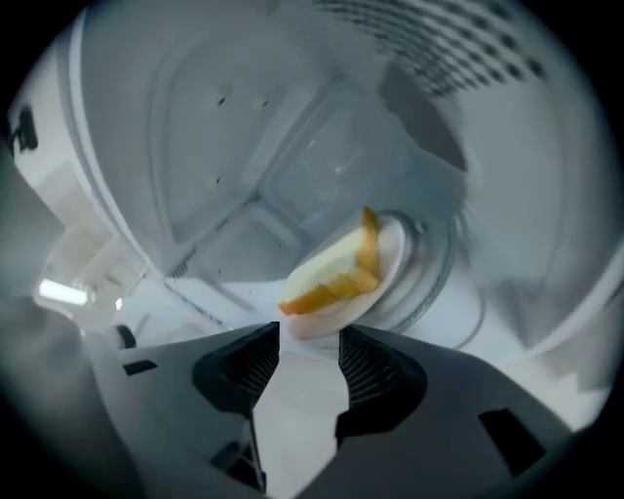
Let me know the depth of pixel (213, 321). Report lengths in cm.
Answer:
18.3 cm
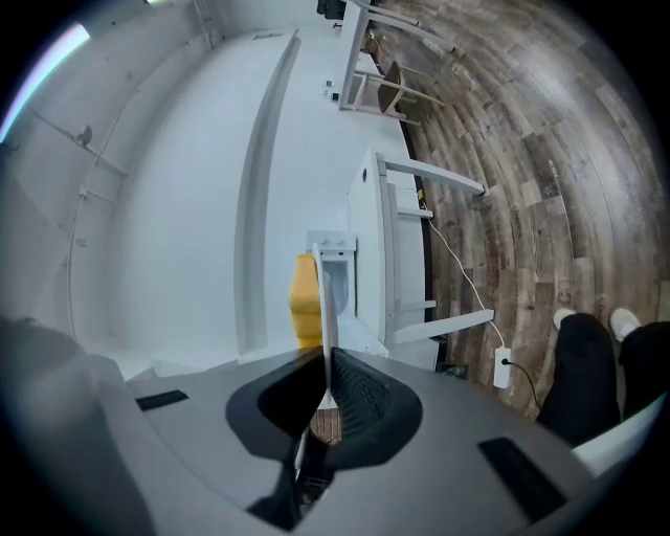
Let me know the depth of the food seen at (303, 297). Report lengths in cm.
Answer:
10.3 cm
